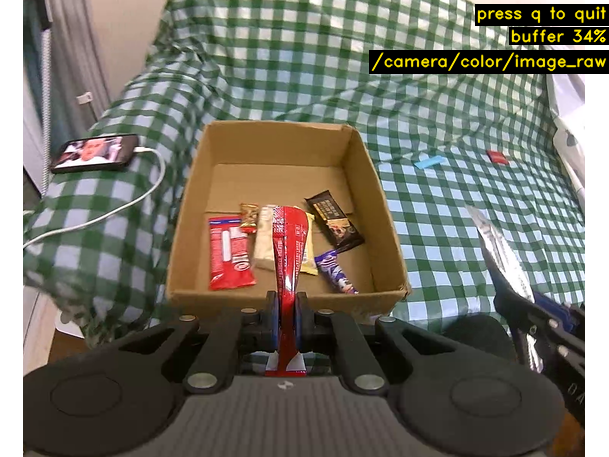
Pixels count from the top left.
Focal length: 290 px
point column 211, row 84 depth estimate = 61.3 cm.
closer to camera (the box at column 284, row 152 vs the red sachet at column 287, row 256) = The red sachet.
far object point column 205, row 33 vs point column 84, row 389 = Point column 205, row 33.
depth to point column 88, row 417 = 3.5 cm.
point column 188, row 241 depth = 35.5 cm.
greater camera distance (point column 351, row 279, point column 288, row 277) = Point column 351, row 279.
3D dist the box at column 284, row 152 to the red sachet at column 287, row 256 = 42.0 cm.
